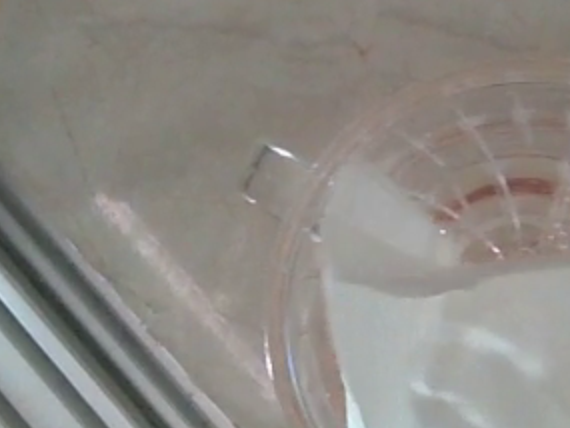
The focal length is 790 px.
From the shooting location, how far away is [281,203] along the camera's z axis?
1.096 ft

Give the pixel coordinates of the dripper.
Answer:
[529, 137]

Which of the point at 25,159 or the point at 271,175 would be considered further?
the point at 25,159

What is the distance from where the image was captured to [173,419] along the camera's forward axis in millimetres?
347

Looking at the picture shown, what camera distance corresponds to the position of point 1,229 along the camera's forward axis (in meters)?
0.369

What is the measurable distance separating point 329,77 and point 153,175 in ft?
0.288

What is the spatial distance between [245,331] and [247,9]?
0.137 m

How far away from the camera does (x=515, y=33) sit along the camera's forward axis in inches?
12.12

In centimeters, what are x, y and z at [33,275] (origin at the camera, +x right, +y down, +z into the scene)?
(-11.2, 2.8, 36.4)

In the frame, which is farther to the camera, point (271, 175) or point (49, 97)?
point (49, 97)

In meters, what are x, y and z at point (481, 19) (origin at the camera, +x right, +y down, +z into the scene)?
(0.079, -0.078, 0.311)

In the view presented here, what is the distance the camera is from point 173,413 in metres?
0.347

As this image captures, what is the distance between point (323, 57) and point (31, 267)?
0.530 ft

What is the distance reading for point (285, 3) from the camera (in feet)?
1.091

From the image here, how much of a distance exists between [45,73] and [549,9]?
219 millimetres

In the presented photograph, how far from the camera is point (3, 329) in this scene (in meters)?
0.369

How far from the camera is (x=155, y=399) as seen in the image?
349 millimetres
